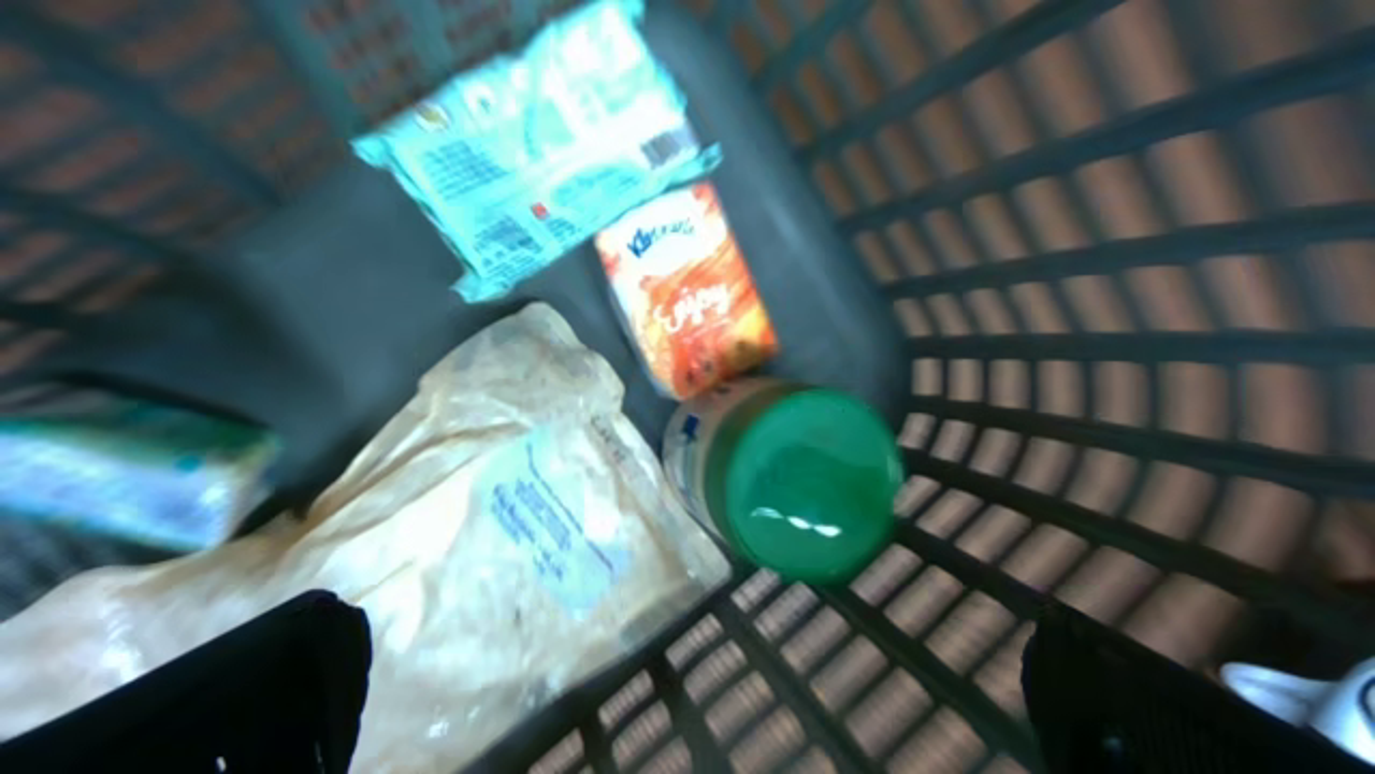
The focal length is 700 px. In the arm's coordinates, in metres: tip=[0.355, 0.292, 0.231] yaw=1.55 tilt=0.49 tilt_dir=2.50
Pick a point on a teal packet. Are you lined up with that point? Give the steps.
Teal packet: at (546, 140)
Going straight down, the gripper lands at: (549, 449)
Error right in the image ~ 0.000 m
Error up in the image ~ 0.116 m
Image right, in the arm's axes = (cos(yaw), sin(yaw)) = (cos(1.55), sin(1.55)) = (0.021, 1.000)
Image up, in the arm's axes = (-sin(yaw), cos(yaw)) = (-1.000, 0.021)
Move = error right * image right + error up * image up = 0.000 * (0.021, 1.000) + 0.116 * (-1.000, 0.021) = (-0.116, 0.002) m
New position = tip + move = (0.355, 0.292) + (-0.116, 0.002) = (0.239, 0.294) m
Distance to move = sqrt((-0.116)**2 + 0.002**2) = 0.116 m
Lined up (within 0.02 m)? 0.116 >= 0.02, so no
